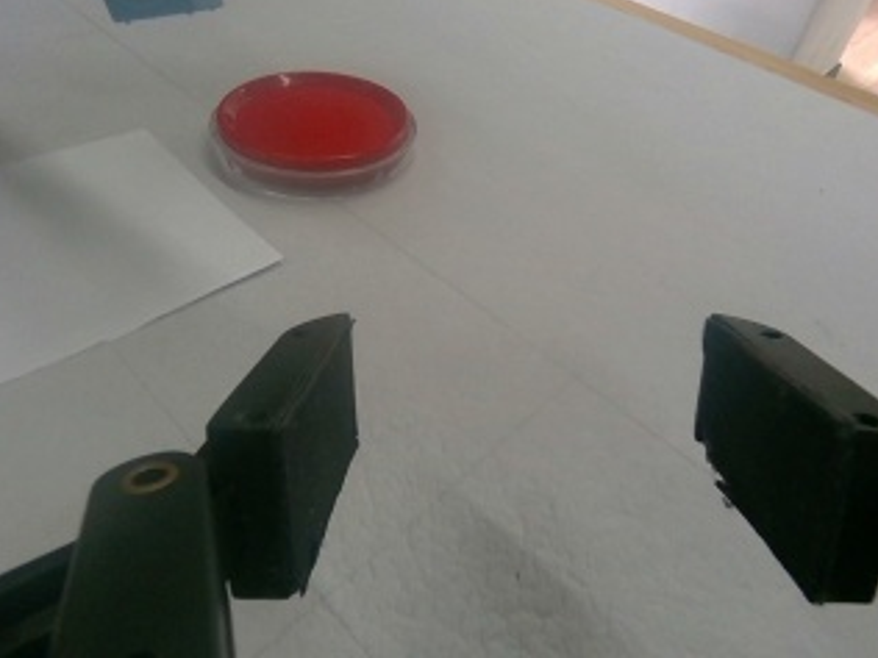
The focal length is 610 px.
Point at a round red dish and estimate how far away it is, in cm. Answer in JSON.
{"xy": [312, 129], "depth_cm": 23.6}
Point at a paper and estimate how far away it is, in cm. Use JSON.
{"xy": [56, 248], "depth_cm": 19.1}
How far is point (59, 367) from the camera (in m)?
0.160
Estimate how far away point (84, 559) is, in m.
0.054
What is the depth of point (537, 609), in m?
0.131
